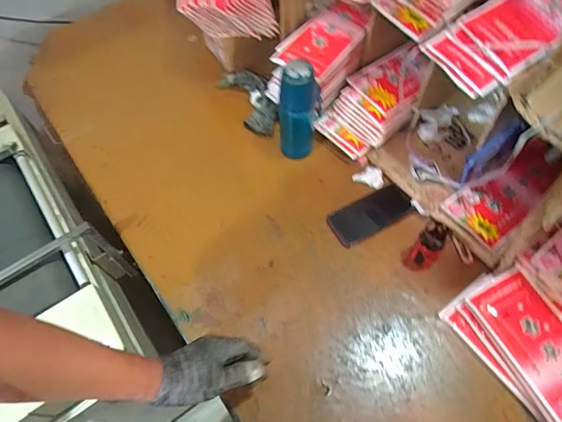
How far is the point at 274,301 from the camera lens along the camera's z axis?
2.392 ft

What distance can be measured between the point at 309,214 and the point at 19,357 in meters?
0.524

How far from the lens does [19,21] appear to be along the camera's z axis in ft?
4.953

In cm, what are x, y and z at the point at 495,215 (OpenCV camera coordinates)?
(39.8, 0.9, 74.7)

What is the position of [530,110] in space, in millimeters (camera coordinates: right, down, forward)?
(377, -152, 610)

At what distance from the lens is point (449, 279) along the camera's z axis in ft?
2.372

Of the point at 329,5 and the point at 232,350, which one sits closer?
the point at 232,350

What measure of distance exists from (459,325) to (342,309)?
0.196 meters

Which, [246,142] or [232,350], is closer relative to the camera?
[232,350]

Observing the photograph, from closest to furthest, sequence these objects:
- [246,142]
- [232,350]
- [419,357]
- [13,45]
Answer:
[232,350], [419,357], [246,142], [13,45]

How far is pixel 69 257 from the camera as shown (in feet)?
2.471

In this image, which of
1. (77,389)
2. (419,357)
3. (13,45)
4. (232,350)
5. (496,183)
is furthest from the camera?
(13,45)

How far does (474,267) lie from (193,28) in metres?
0.901

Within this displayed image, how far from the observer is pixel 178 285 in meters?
0.757

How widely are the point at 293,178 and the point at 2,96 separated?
0.996 meters

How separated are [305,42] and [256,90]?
0.671ft

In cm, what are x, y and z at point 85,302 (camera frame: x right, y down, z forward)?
(-34.0, 16.0, 70.3)

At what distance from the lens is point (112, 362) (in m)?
0.465

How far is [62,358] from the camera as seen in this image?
0.434 m

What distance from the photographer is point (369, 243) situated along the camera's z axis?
2.520 feet

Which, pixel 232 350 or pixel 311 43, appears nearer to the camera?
pixel 232 350

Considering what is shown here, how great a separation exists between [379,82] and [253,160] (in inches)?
12.35

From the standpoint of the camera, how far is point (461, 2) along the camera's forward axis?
0.612 m
